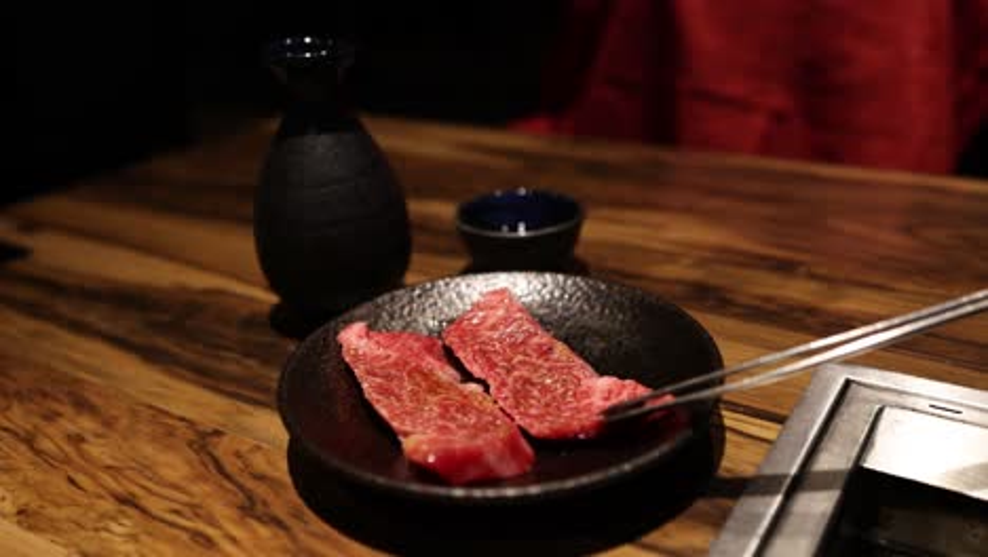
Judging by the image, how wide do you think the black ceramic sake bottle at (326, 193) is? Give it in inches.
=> Probably around 2.6 inches.
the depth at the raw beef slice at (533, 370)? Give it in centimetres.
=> About 61.9 centimetres from the camera.
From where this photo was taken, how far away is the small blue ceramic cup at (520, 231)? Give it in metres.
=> It's about 0.782 metres away.
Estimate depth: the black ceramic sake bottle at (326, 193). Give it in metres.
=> 0.699 metres.
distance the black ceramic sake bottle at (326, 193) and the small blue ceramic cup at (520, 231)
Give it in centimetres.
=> Just about 12.5 centimetres.
